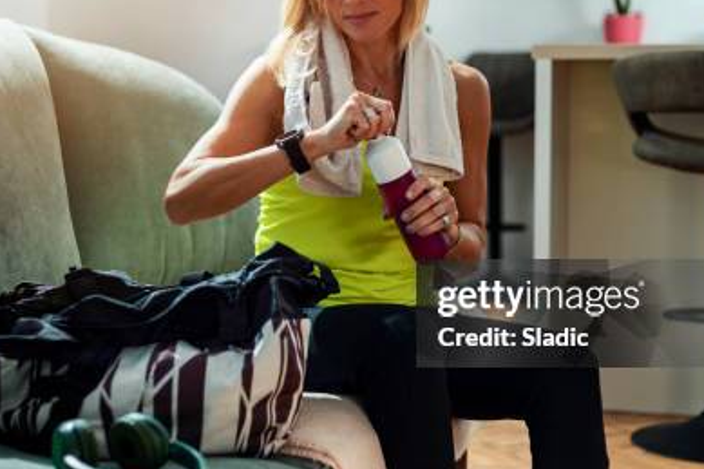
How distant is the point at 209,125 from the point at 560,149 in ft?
4.09

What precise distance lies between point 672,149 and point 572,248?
54 centimetres

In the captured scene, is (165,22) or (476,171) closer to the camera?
(476,171)

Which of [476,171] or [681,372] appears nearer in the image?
[476,171]

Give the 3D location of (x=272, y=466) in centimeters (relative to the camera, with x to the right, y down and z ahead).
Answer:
(-9, 26, 166)

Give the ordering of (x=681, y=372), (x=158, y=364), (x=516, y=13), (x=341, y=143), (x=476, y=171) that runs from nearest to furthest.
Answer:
1. (x=158, y=364)
2. (x=341, y=143)
3. (x=476, y=171)
4. (x=681, y=372)
5. (x=516, y=13)

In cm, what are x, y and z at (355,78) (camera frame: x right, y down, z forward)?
(1, -24, 222)

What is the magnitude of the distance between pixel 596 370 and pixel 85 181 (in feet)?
2.81

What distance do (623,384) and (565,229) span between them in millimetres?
415

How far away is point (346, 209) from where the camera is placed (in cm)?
211

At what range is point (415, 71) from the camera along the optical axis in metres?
2.21

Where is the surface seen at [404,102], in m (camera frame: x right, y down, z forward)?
(0.08, -0.20, 2.18)

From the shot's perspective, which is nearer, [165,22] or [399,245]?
[399,245]

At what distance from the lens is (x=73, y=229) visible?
7.38 feet

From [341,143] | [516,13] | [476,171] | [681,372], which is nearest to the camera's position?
[341,143]

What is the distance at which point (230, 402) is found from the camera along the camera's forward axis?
1625 millimetres

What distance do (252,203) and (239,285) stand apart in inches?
38.0

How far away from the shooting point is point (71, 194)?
229 cm

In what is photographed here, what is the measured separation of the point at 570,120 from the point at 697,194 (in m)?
0.36

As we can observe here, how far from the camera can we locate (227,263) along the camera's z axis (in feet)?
8.38

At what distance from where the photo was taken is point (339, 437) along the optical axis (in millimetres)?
1778

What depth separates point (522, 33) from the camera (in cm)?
566

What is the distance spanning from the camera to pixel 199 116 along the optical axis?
8.51 ft
